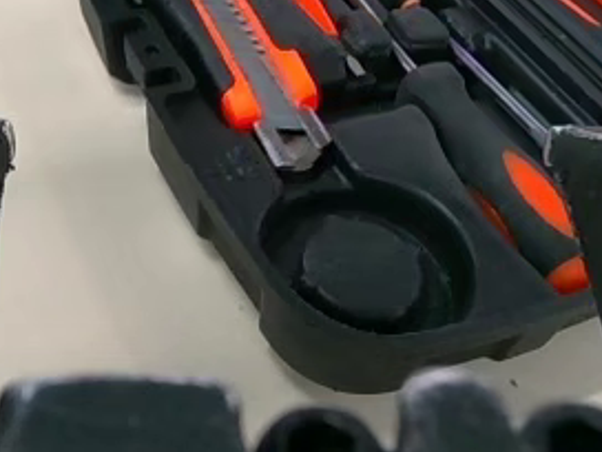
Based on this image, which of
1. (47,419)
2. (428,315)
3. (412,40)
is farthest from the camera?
(412,40)

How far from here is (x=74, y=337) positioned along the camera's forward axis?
0.739 ft

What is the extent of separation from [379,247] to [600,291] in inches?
5.77

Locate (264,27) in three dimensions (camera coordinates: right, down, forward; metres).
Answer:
(-0.012, -0.066, 0.284)

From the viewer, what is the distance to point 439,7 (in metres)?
0.328

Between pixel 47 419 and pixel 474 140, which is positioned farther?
pixel 474 140

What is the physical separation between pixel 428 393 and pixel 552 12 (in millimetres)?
291

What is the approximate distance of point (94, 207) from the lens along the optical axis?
25.6 centimetres

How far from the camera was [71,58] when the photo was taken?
0.981 feet

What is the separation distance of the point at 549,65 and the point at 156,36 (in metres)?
0.133

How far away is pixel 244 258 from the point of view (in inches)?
9.10

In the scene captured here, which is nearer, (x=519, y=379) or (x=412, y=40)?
(x=519, y=379)

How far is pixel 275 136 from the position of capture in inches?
9.95

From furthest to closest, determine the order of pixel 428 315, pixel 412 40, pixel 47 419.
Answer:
pixel 412 40 → pixel 428 315 → pixel 47 419

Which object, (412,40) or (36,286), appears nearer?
(36,286)

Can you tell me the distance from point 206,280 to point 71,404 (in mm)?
195

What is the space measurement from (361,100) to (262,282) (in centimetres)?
9.6

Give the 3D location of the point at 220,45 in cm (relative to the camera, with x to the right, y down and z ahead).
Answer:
(-2.6, -5.7, 27.2)

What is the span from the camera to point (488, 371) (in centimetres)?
23.7

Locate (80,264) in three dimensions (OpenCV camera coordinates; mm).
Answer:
(-61, 11, 241)

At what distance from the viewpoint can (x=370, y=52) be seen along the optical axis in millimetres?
293

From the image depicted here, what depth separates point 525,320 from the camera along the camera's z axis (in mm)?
229

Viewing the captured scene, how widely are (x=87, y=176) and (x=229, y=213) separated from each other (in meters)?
0.055
